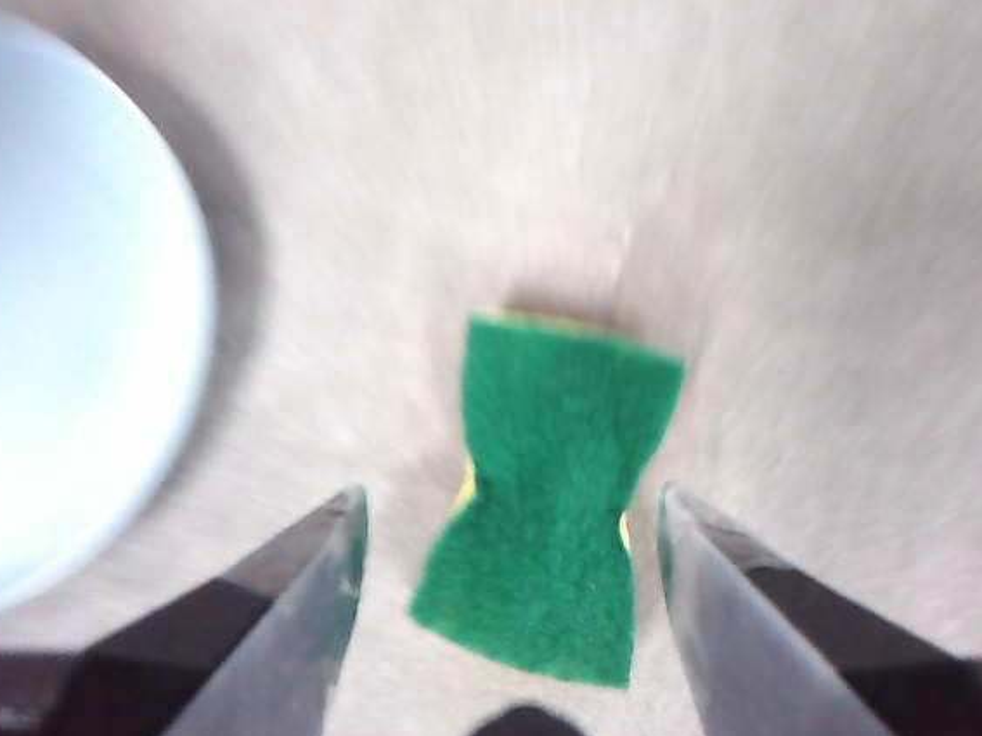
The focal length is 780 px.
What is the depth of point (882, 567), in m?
0.253
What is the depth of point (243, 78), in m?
0.290
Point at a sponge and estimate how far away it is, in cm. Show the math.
Pixel: (567, 404)
Opposite edges: (515, 666), (584, 326)
Span in pixels = √((584 - 515)² + (666 - 326)²) = 347 px
Real span ≈ 10.1 cm
Depth = focal length · real span / span in pixels = 780 · 10.1 / 347 = 22.7 cm
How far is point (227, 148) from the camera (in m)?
0.287
